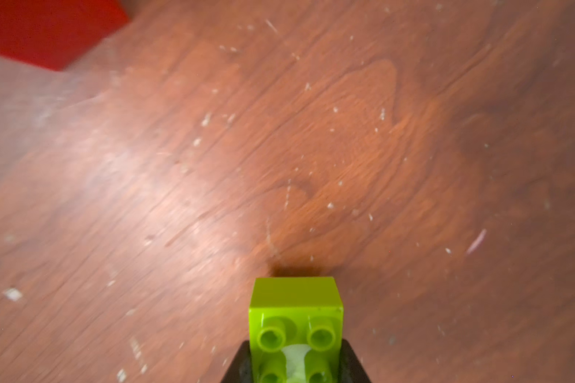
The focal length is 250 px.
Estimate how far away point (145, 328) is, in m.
0.112
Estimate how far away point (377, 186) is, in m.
0.097
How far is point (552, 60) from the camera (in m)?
0.087
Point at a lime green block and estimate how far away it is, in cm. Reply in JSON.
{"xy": [295, 305], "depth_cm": 8.3}
